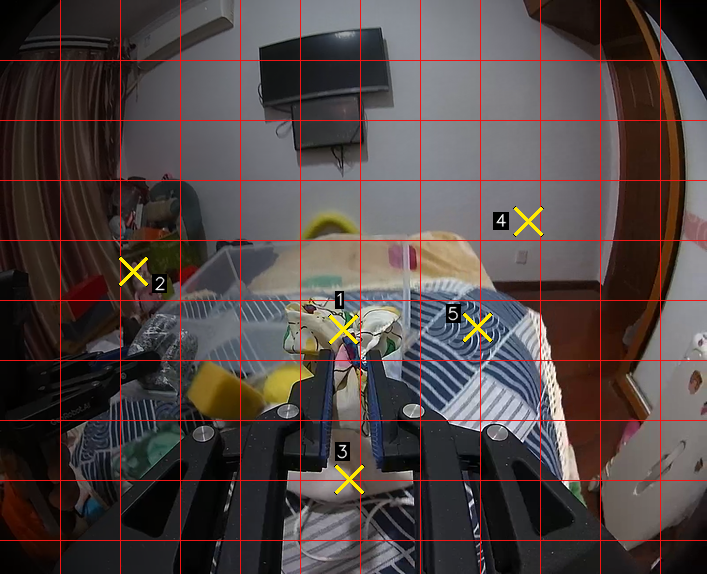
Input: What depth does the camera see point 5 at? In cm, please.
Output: 25.0 cm
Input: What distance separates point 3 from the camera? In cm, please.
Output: 14.3 cm
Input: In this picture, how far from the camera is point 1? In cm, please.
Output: 13.0 cm
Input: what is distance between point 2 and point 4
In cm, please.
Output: 220.0 cm
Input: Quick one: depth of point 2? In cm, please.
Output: 92.3 cm
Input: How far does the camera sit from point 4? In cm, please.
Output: 144.0 cm
